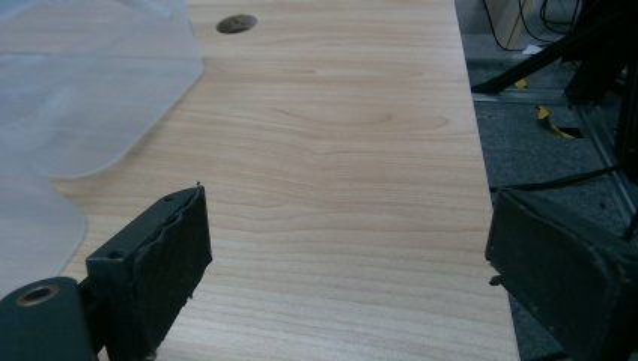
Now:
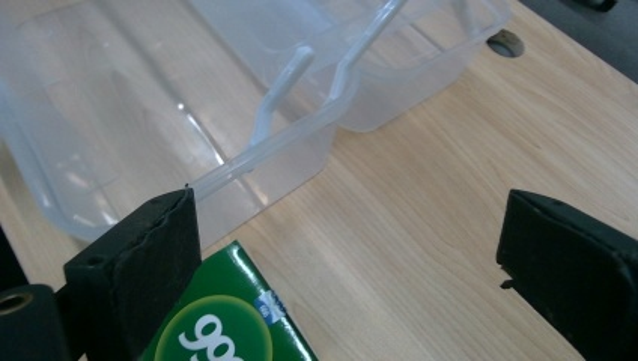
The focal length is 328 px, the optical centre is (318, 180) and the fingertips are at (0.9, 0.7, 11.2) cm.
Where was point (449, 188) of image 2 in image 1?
[246, 156]
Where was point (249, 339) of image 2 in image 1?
out of view
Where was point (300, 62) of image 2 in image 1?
out of view
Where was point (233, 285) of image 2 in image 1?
out of view
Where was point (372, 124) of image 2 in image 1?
[112, 155]
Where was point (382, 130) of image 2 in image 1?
[143, 153]
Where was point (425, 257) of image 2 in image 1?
[256, 238]
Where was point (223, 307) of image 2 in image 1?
out of view
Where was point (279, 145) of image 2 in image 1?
out of view
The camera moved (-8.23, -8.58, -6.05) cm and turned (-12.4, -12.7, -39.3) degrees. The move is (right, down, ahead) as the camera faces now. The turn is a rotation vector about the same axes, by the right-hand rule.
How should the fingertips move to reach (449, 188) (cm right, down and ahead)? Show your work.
In image 1: (246, 156)
Lens distortion: small
With the camera's turn undone = (246, 156) rotated by (12.4, 12.7, 39.3) degrees = (369, 71)
Disparity in y = 71 - 188 = -117 px
Pixels from centre = 71 - 180 = -109 px
Depth = (focal length × move down - pixels from centre × move ahead) / disparity = (328 × (-8.58) - (-109) × (-6.05)) / (-117) = (-2814.24 - 659.45) / (-117) = -3473.69 / (-117) = 29.7 cm
Right of the camera = (x - centre x) × depth / focal length = (449 - 318) × 29.7 / 328 = 11.9 cm
Down from the camera = (y - centre y) × depth / focal length = (188 - 180) × 29.7 / 328 = 0.7 cm
Offset = (right, down, depth) - fingertips = (11.9, 0.7, 29.7) - (0.9, 0.7, 11.2) = (11.0, 0.0, 18.5) cm
Between the fingers? no
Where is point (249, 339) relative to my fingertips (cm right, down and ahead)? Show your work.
In image 1: out of view, so can't triangulate
Depth ≈ 15.7 cm
Right of the camera = (x - centre x) × depth / focal length = (249 - 318) × 15.7 / 328 = -3.3 cm
Down from the camera = (y - centre y) × depth / focal length = (339 - 180) × 15.7 / 328 = 7.6 cm
Offset = (right, down, depth) - fingertips = (-3.3, 7.6, 15.7) - (0.9, 0.7, 11.2) = (-4.2, 6.9, 4.5) cm
Between the fingers? no
